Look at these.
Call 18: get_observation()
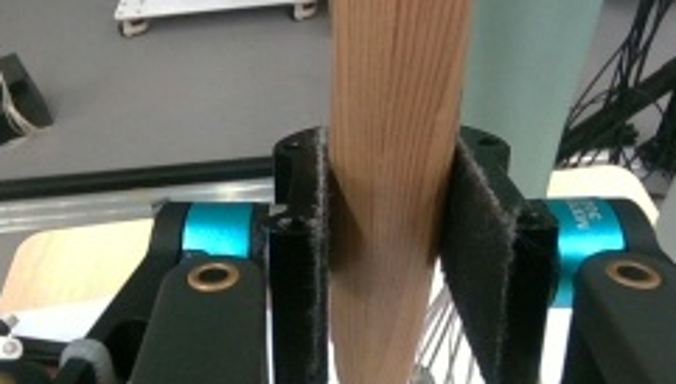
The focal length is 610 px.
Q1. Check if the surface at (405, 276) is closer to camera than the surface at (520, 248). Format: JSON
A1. {"result": false}

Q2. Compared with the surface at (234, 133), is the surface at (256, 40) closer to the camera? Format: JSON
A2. {"result": false}

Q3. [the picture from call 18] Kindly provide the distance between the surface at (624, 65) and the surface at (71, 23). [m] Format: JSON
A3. {"result_m": 1.69}

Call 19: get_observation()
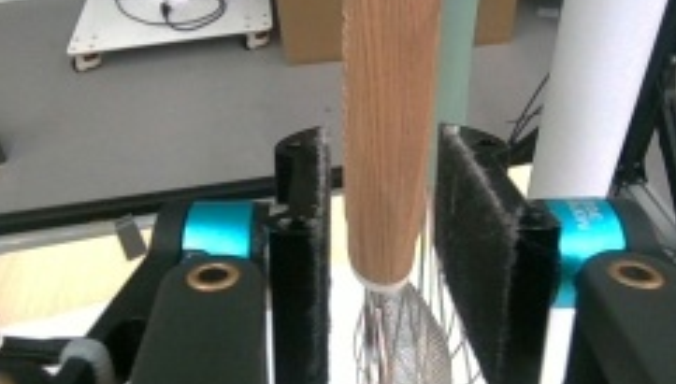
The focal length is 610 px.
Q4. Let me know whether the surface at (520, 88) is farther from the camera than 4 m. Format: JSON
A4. {"result": false}

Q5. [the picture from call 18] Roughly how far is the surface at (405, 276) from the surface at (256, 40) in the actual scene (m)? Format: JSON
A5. {"result_m": 1.83}

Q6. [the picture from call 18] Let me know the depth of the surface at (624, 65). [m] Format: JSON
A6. {"result_m": 1.21}

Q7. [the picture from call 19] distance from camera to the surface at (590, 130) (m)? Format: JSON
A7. {"result_m": 0.13}

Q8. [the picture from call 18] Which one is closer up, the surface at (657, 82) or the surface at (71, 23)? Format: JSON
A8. {"result": "surface at (657, 82)"}

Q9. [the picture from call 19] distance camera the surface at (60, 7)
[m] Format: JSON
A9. {"result_m": 2.25}

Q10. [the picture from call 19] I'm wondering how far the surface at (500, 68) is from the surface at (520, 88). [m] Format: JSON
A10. {"result_m": 0.11}

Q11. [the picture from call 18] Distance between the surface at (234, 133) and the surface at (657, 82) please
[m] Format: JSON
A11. {"result_m": 0.98}

